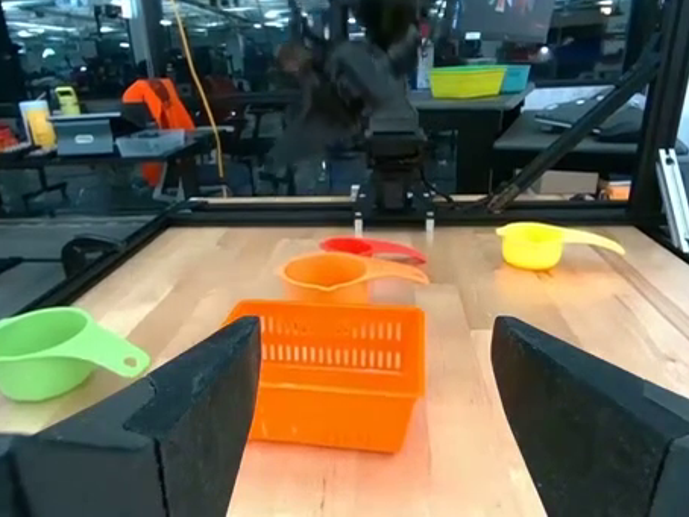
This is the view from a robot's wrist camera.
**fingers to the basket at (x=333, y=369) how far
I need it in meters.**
0.309

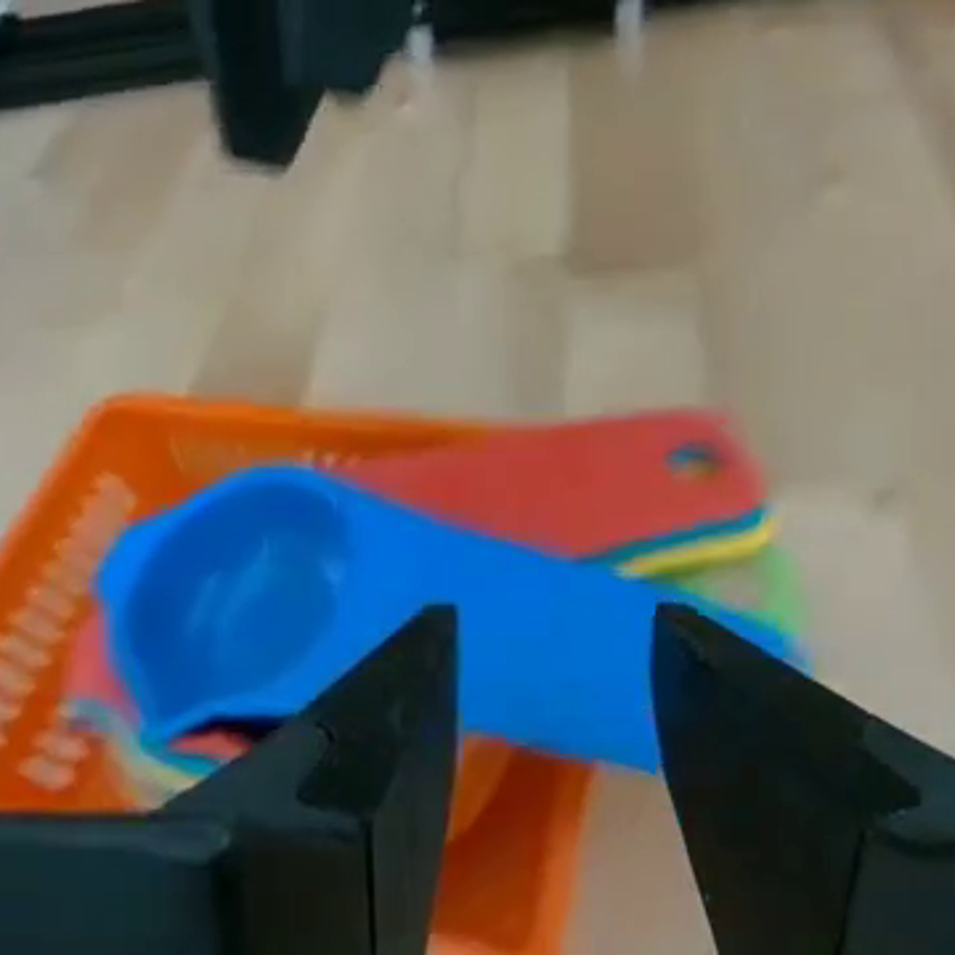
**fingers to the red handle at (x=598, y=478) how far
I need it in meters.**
0.064

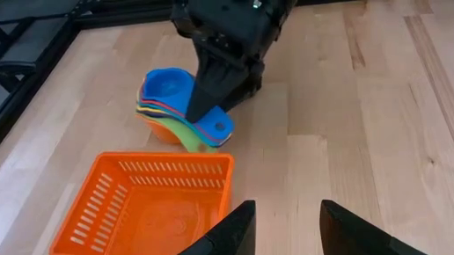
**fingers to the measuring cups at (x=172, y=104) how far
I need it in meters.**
0.242

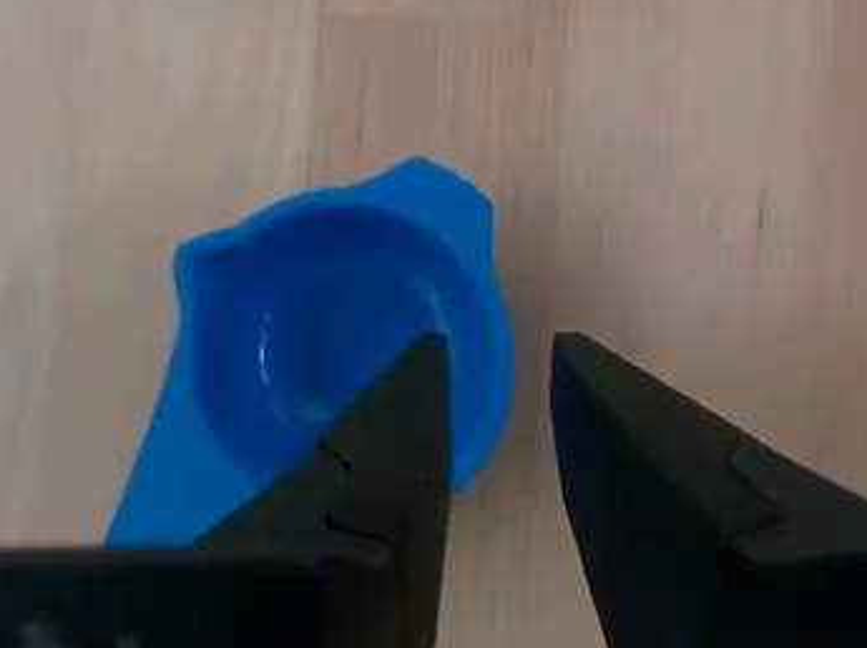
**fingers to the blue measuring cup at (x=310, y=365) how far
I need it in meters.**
0.051

